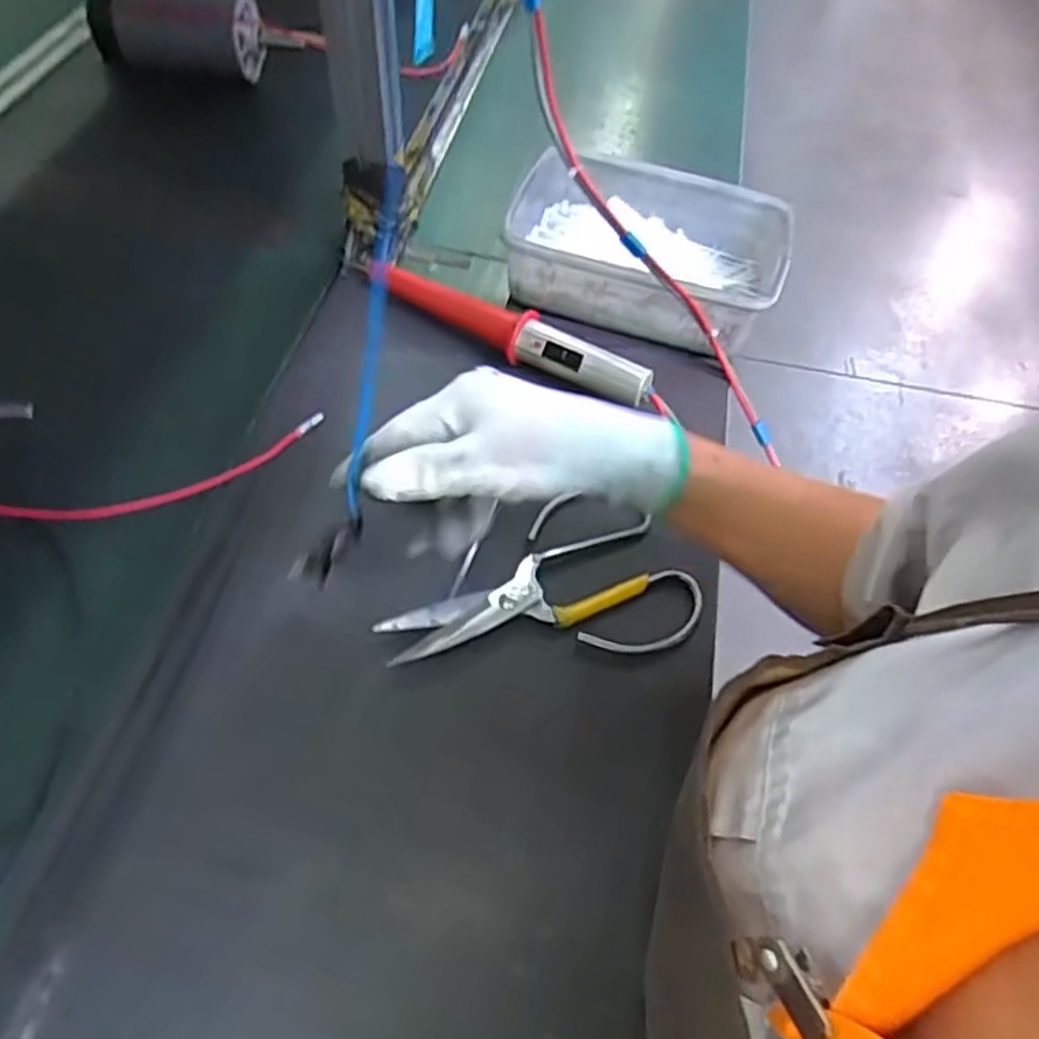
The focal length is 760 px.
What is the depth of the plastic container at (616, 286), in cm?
63.8
